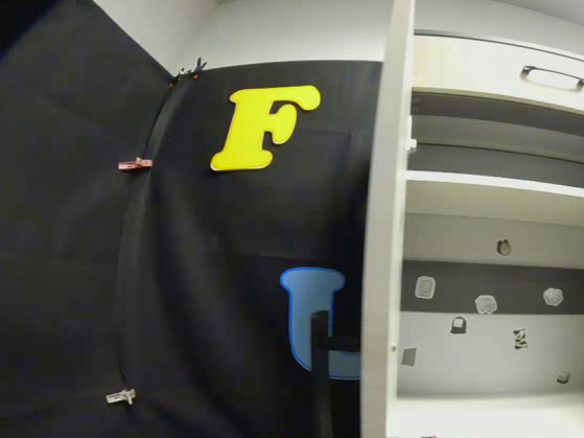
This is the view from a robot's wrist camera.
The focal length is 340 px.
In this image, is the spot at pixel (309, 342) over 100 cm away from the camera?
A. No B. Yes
A. No
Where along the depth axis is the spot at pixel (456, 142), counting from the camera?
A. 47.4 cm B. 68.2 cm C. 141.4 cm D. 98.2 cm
B. 68.2 cm
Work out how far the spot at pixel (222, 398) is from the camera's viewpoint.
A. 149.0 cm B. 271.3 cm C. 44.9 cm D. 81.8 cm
D. 81.8 cm
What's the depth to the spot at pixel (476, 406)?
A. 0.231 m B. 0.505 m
B. 0.505 m
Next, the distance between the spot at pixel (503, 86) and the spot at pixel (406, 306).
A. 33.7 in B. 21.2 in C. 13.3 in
B. 21.2 in
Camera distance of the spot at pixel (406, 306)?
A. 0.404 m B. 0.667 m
B. 0.667 m
